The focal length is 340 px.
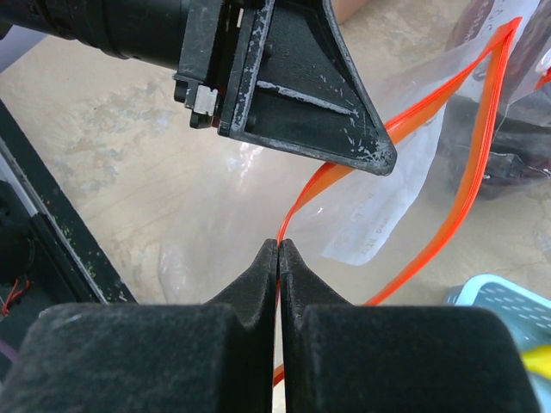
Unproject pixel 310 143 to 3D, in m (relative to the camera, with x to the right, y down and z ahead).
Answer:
(0.013, -0.030, 0.152)

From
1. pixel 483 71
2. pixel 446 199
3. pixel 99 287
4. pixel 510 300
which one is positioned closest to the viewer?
pixel 483 71

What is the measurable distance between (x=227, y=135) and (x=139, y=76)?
1.212ft

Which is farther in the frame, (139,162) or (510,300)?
(139,162)

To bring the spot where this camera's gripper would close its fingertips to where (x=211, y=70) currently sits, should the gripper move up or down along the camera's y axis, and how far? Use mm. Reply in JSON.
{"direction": "up", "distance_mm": 66}

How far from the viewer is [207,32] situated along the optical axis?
114mm

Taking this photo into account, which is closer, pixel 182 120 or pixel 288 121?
pixel 288 121

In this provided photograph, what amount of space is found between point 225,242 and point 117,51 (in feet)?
0.823

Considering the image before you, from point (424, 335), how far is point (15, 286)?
18.49 inches

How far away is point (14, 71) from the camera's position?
46.6 cm

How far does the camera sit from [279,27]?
0.453 ft

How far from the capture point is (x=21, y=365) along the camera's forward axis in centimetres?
3.1

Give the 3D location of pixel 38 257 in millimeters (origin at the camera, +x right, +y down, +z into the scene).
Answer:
(-278, 53, 383)

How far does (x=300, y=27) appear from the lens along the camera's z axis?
140mm

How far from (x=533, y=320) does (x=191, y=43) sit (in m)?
0.337

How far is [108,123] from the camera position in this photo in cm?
42.4

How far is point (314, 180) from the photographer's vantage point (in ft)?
0.534

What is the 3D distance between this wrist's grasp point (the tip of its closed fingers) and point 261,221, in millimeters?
220

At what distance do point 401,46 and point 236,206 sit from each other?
26.8 cm

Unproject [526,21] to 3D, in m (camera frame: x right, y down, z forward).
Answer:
(0.138, -0.107, 0.188)

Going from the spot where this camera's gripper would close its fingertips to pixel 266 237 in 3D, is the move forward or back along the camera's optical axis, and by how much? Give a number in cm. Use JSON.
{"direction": "forward", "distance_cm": 21.4}

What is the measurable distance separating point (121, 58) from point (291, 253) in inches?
4.46

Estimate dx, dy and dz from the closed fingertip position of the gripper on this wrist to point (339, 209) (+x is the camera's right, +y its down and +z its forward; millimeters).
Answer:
(62, -17, 205)

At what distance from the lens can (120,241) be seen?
38.7 cm

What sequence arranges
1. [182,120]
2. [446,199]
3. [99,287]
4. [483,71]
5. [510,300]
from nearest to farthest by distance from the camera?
1. [483,71]
2. [510,300]
3. [446,199]
4. [99,287]
5. [182,120]

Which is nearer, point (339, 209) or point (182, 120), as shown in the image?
point (339, 209)

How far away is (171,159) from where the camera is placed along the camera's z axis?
40.0 centimetres
